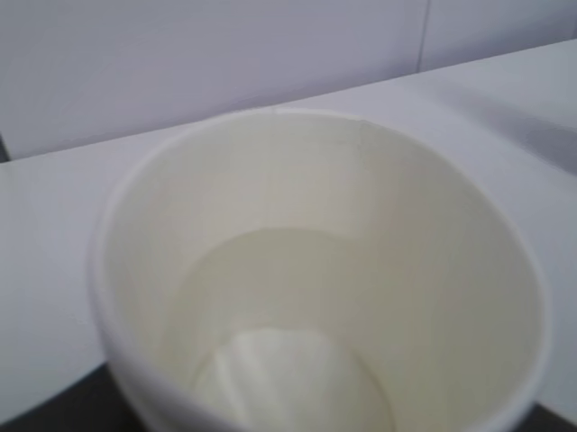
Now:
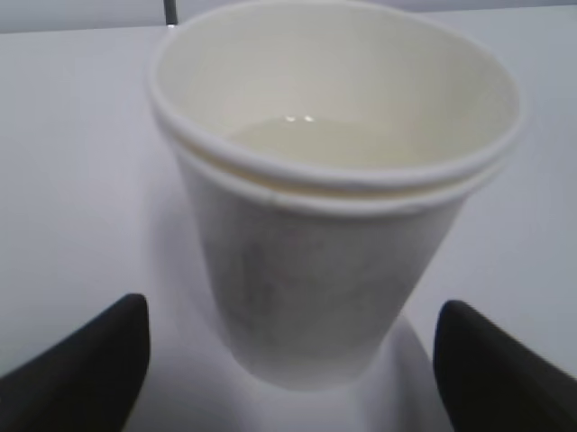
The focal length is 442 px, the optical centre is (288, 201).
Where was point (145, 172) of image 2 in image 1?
out of view
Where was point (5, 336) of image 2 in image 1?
out of view
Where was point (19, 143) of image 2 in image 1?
out of view
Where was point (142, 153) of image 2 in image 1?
out of view
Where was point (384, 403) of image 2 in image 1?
out of view
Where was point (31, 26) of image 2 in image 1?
out of view
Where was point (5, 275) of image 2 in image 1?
out of view
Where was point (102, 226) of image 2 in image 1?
out of view
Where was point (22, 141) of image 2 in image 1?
out of view
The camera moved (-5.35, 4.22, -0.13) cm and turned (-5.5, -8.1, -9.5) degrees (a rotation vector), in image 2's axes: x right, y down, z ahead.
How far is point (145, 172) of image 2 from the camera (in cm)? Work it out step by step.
Same point in image 1: out of view, so can't triangulate
Depth ≈ 18.9 cm
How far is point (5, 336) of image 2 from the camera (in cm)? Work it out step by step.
Same point in image 1: out of view, so can't triangulate
Depth ≈ 12.8 cm
